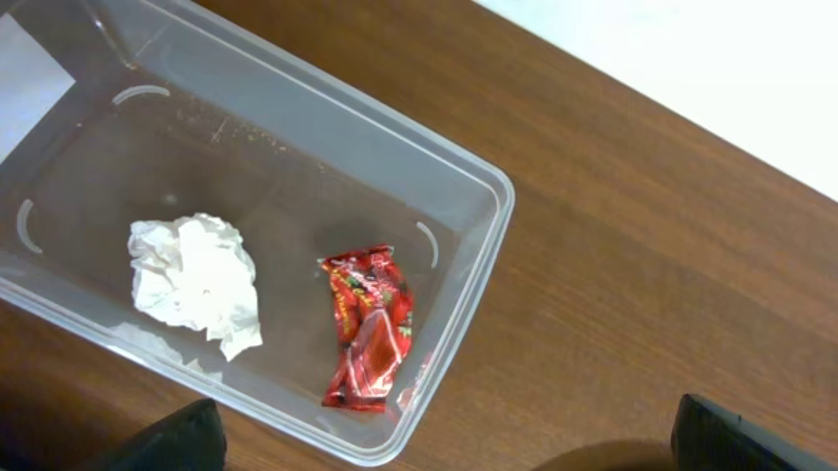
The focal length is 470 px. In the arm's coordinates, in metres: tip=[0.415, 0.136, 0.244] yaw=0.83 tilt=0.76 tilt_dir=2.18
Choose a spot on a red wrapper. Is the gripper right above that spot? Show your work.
Red wrapper: pixel (373, 297)
Going straight down, the gripper lands at: (384, 400)
Offset right in the picture ≈ -0.011 m
Offset up in the picture ≈ 0.068 m
Picture right, in the arm's axes = (cos(yaw), sin(yaw)) = (cos(0.83), sin(0.83)) = (0.675, 0.738)
Picture up, in the arm's axes = (-sin(yaw), cos(yaw)) = (-0.738, 0.675)
Move = offset right * picture right + offset up * picture up = -0.011 * (0.675, 0.738) + 0.068 * (-0.738, 0.675) = (-0.058, 0.038) m
Goal = tip + move = (0.415, 0.136) + (-0.058, 0.038) = (0.357, 0.174) m
Length of the move = sqrt((-0.058)^2 + 0.038^2) = 0.069 m
Lined up (within 0.02 m)? 0.069 >= 0.02, so no
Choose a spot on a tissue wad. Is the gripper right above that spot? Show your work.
Tissue wad: pixel (192, 264)
Going straight down, the gripper lands at: (384, 400)
Offset right in the picture ≈ -0.123 m
Offset up in the picture ≈ 0.080 m
Picture right, in the arm's axes = (cos(yaw), sin(yaw)) = (cos(0.83), sin(0.83)) = (0.675, 0.738)
Picture up, in the arm's axes = (-sin(yaw), cos(yaw)) = (-0.738, 0.675)
Move = offset right * picture right + offset up * picture up = -0.123 * (0.675, 0.738) + 0.080 * (-0.738, 0.675) = (-0.142, -0.037) m
Goal = tip + move = (0.415, 0.136) + (-0.142, -0.037) = (0.273, 0.099) m
Length of the move = sqrt((-0.142)^2 + (-0.037)^2) = 0.147 m
Lined up (within 0.02 m)? 0.147 >= 0.02, so no
